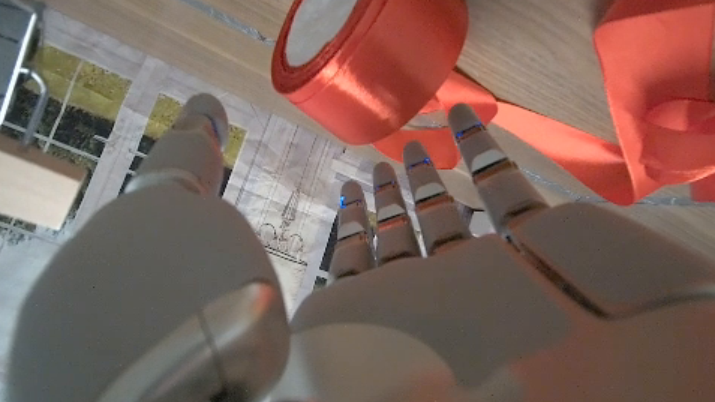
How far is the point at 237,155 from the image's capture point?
53.4cm

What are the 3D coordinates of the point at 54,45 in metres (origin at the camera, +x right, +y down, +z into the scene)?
(-0.480, -0.226, 0.479)

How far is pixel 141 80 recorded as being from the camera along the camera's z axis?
0.509 metres

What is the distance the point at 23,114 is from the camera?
476 millimetres

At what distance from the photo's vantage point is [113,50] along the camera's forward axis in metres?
0.499

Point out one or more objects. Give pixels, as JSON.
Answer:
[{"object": "spool", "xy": [366, 18]}]

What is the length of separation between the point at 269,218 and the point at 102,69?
346 millimetres

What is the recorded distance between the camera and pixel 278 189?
0.550 m

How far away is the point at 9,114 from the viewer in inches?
18.63

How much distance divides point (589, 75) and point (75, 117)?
65.2cm

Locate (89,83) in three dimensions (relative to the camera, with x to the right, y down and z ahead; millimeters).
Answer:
(-431, -173, 492)

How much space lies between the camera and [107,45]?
19.54 inches

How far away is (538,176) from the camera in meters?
0.377

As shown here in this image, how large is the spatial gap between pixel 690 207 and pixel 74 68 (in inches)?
30.24
